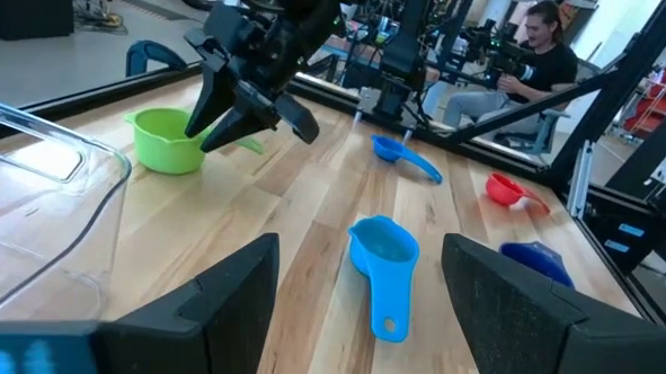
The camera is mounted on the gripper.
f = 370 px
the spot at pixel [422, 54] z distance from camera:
66 cm
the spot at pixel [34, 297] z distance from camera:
24 cm
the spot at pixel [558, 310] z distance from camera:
6 cm
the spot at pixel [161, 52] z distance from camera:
61 cm
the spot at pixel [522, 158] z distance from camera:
77 cm
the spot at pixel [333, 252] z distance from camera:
37 cm
